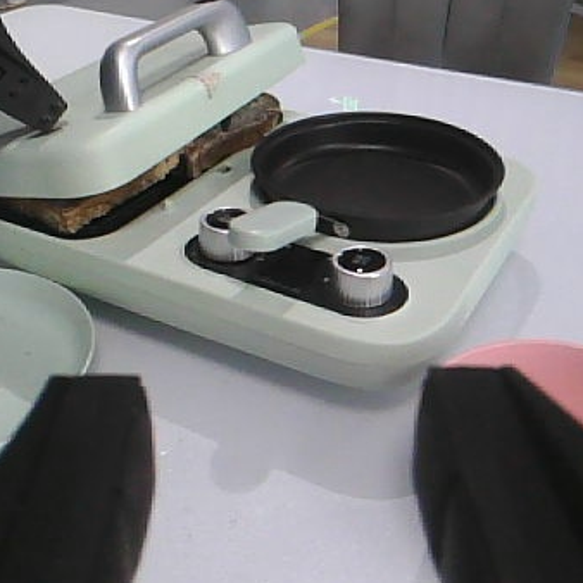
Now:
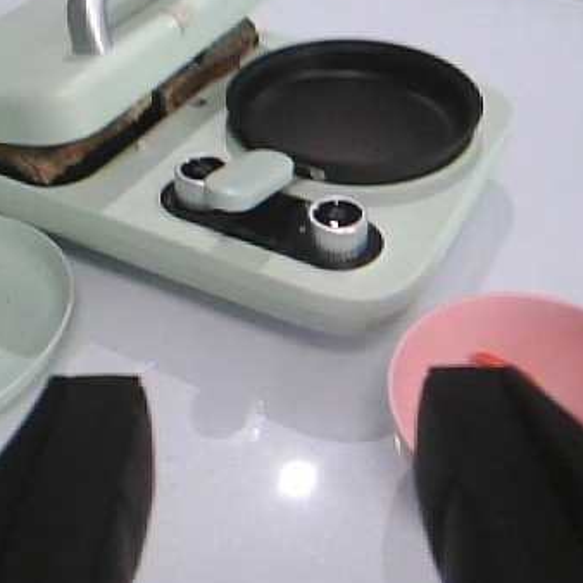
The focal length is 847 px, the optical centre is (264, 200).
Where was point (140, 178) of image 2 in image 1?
[165, 232]
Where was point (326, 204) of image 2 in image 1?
[350, 251]
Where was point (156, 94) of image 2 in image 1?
[182, 155]
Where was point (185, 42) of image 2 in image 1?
[212, 105]
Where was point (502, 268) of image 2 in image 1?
[531, 333]
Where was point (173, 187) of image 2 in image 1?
[197, 239]
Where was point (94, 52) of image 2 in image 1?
[123, 110]
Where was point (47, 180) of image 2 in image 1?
[72, 229]
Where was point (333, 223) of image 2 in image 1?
[358, 269]
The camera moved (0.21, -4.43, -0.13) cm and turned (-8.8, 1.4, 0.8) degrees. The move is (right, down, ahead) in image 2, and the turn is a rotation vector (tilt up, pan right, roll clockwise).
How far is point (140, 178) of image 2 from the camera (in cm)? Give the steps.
Same point in image 1: (165, 232)
Lens distortion: small
With the camera's turn undone = (165, 232) rotated by (8.8, -1.4, -0.8) degrees = (143, 103)
Parallax in y = 103 − 178 = -75 px
Pixels from centre = 103 − 200 = -97 px
Depth = (focal length × move down − pixels from centre × move ahead) ÷ parallax = (847 × (-4.43) − (-97) × (-0.13)) ÷ (-75) = (-3752.21 − 12.61) ÷ (-75) = -3764.82 ÷ (-75) = 50.2 cm
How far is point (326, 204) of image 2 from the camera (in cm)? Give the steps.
Same point in image 1: (350, 251)
Lens distortion: small
With the camera's turn undone = (350, 251) rotated by (8.8, -1.4, -0.8) degrees = (329, 120)
Parallax in y = 120 − 204 = -84 px
Pixels from centre = 120 − 200 = -80 px
Depth = (focal length × move down − pixels from centre × move ahead) ÷ parallax = (847 × (-4.43) − (-80) × (-0.13)) ÷ (-84) = (-3752.21 − 10.4) ÷ (-84) = -3762.61 ÷ (-84) = 44.8 cm
